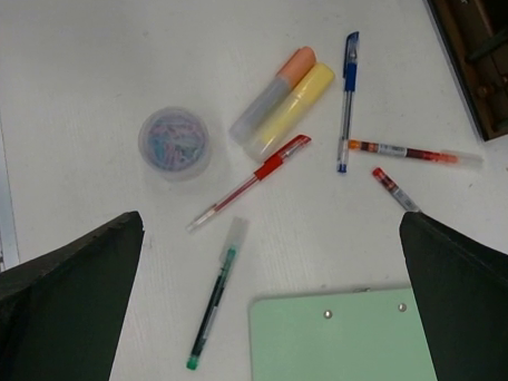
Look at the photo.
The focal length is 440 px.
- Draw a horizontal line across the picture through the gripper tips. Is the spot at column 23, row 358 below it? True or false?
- True.
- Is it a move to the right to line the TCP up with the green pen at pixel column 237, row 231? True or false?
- False.
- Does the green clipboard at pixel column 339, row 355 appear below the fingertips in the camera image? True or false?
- True.
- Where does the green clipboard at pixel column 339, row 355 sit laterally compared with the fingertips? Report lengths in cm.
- Right 6.1 cm.
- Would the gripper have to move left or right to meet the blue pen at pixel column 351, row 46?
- Right.
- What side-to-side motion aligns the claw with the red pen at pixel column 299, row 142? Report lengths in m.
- Right 0.026 m.
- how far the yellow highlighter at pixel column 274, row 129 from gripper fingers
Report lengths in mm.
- Roughly 281 mm.
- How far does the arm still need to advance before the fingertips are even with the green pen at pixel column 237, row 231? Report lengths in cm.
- Roughly 14.4 cm.
